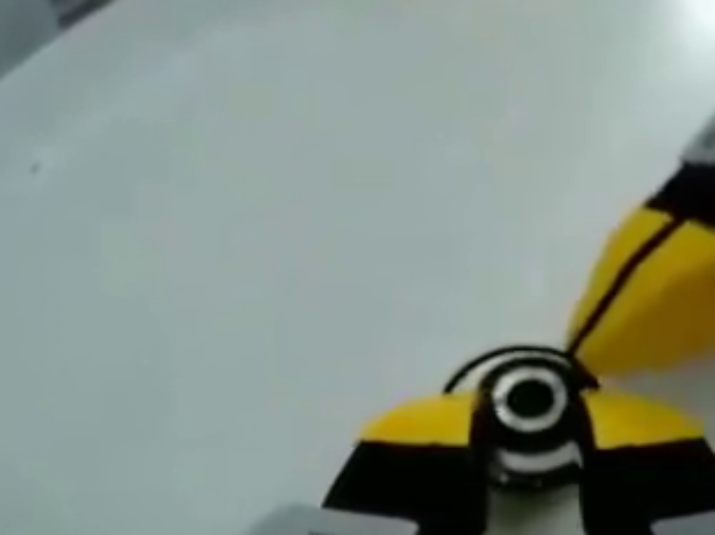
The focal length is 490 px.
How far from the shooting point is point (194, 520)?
0.151 m

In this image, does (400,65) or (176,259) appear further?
(400,65)

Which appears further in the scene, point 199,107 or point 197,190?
point 199,107

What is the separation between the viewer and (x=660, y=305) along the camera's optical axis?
0.098m

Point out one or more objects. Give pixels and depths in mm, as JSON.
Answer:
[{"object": "small wheel", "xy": [529, 397], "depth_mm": 125}]

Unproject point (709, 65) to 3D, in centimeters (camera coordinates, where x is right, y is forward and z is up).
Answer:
(21.7, 22.9, 12.3)

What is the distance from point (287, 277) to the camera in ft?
0.691

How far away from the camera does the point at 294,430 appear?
164mm

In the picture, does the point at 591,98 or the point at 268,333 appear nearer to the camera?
the point at 268,333

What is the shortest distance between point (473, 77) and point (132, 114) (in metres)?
0.287

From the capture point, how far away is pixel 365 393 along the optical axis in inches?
6.52

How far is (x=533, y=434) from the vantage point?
11.6cm

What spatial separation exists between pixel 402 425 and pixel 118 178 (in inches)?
11.31

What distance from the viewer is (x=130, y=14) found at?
677mm

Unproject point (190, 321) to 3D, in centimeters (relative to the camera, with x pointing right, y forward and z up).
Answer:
(-7.5, 20.9, -2.6)

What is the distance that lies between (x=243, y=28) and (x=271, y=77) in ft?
0.497

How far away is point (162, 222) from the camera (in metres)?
0.262

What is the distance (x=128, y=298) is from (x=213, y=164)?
100 millimetres
